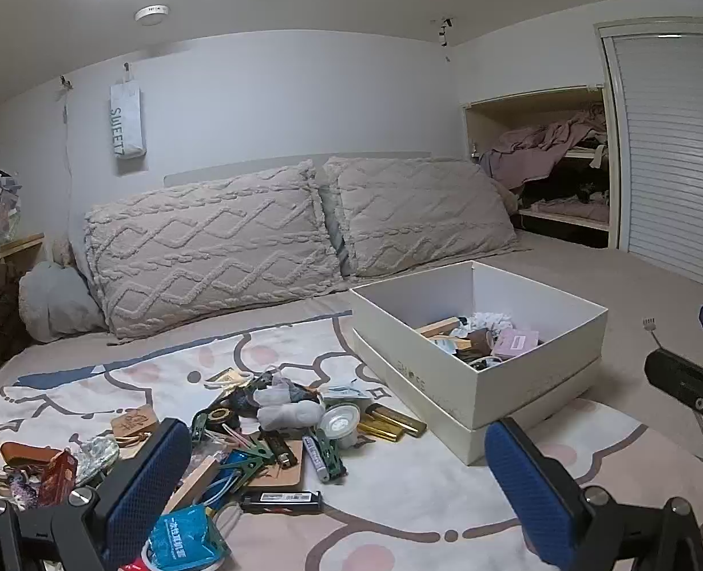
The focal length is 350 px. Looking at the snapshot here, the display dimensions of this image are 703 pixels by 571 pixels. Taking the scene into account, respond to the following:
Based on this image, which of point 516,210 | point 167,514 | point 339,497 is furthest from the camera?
point 516,210

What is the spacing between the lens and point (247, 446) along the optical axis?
352 mm

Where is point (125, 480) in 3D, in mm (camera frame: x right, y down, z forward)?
(-57, 48, 65)

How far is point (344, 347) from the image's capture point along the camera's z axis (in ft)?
1.992

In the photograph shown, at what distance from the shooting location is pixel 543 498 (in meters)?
0.065

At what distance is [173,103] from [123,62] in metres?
0.307

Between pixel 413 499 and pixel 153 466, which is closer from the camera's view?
pixel 153 466

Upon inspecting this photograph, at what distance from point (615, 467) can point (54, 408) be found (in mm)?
810

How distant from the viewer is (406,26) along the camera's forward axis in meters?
1.227

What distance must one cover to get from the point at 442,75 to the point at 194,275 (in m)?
1.480

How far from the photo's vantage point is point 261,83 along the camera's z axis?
1.199 meters

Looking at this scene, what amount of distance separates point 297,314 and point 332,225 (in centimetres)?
32.0

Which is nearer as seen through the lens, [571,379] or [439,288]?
[571,379]

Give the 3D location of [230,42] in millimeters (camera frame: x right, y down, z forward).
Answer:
(-459, -988, 1099)

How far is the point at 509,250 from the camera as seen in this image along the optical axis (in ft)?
3.834

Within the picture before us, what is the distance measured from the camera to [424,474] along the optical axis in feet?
1.038

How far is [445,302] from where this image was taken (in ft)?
2.109

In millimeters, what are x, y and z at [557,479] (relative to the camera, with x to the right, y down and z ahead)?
(53, 47, 67)

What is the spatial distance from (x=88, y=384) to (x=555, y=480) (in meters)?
0.685

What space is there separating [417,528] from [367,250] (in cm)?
81.5

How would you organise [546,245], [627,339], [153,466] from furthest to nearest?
[546,245]
[627,339]
[153,466]

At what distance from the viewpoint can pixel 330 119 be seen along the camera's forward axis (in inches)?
53.13

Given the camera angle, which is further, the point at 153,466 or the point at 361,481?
the point at 361,481
